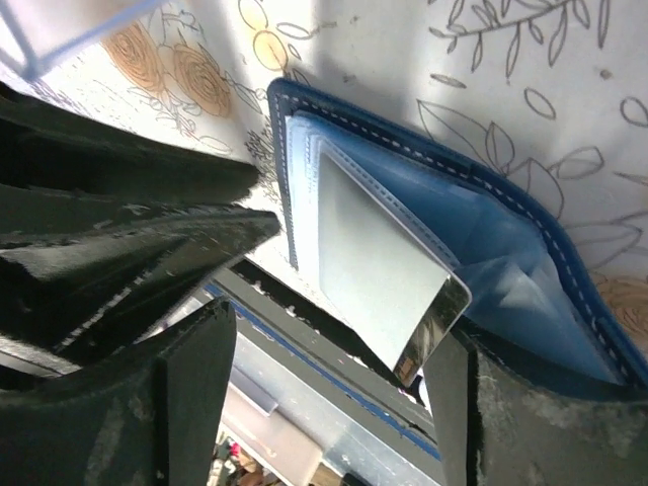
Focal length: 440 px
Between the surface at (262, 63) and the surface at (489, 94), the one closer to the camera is the surface at (489, 94).
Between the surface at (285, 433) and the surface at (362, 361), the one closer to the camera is the surface at (362, 361).
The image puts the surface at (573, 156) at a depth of 85 mm.
